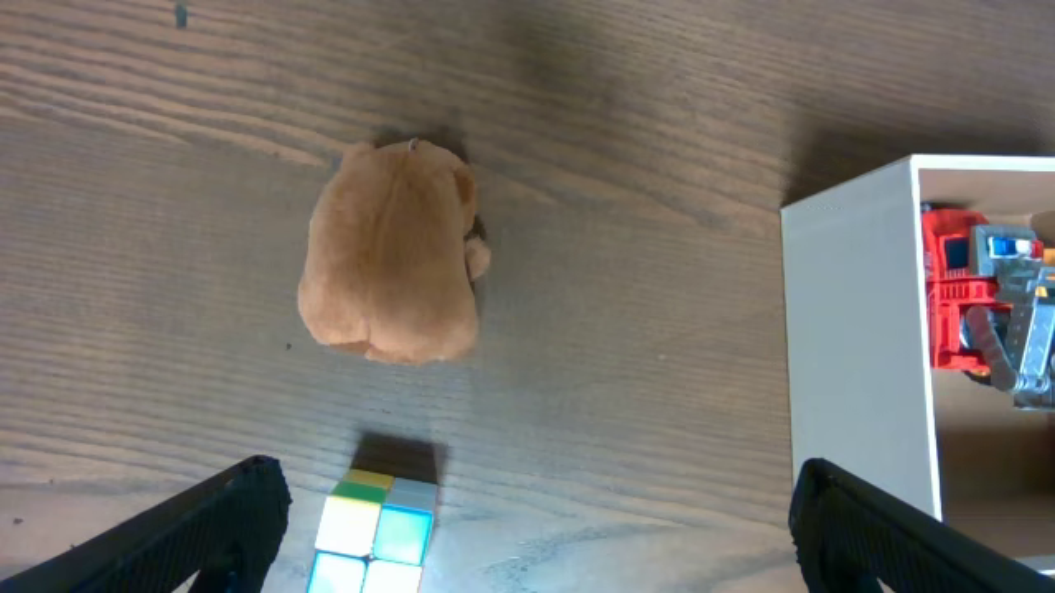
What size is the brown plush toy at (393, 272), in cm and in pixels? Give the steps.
Physical span ≈ 10.2 cm
Edges: (379, 359), (416, 141)
Span in pixels = √((416 - 379)² + (359 - 141)²) = 221 px
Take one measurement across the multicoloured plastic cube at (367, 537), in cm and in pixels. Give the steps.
Physical span ≈ 5.1 cm
Edges: (320, 528), (426, 549)
Span in pixels = √((426 - 320)² + (549 - 528)²) = 108 px
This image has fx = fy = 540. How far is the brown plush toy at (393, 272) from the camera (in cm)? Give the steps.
Depth = focal length × physical span / span in pixels = 540 × 10.2 / 221 = 24.9 cm
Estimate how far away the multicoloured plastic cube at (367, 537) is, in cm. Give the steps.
Depth = focal length × physical span / span in pixels = 540 × 5.1 / 108 = 25.5 cm
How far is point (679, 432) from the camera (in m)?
0.322
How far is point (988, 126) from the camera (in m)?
0.364
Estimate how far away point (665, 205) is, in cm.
33.1
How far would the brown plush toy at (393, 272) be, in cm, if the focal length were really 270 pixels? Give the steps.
Depth = focal length × physical span / span in pixels = 270 × 10.2 / 221 = 12.5 cm
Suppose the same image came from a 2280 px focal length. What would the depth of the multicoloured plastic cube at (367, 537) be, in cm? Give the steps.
Depth = focal length × physical span / span in pixels = 2280 × 5.1 / 108 = 107.7 cm
